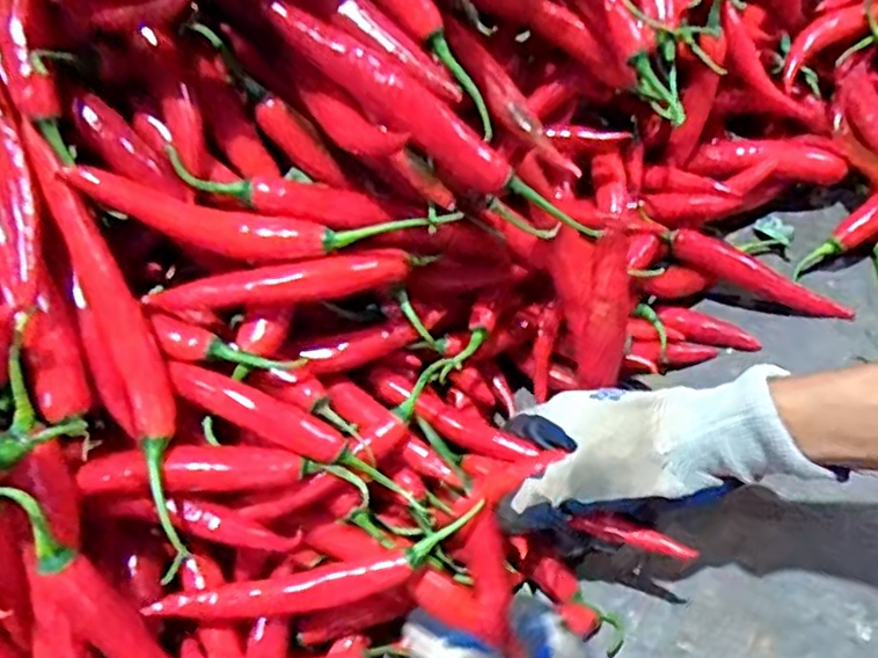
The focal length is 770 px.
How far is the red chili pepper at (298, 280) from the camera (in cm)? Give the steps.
Edges: (143, 302), (419, 261)
Real size ≈ 12.8 cm
Size in the image = √((419 − 143)² + (302 − 261)²) = 279 px
Distance from the camera = focal length × real size ÷ size in the image = 770 × 12.8 ÷ 279 = 35.3 cm
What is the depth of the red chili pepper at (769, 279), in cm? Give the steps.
Edges: (670, 232), (844, 319)
Real size ≈ 12.3 cm
Size in the image = √((844 − 670)² + (319 − 232)²) = 195 px
Distance from the camera = focal length × real size ÷ size in the image = 770 × 12.3 ÷ 195 = 48.6 cm
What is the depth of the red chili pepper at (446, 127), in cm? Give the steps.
Edges: (290, 4), (581, 232)
Real size ≈ 16.3 cm
Size in the image = √((581 − 290)² + (232 − 4)²) = 370 px
Distance from the camera = focal length × real size ÷ size in the image = 770 × 16.3 ÷ 370 = 33.9 cm
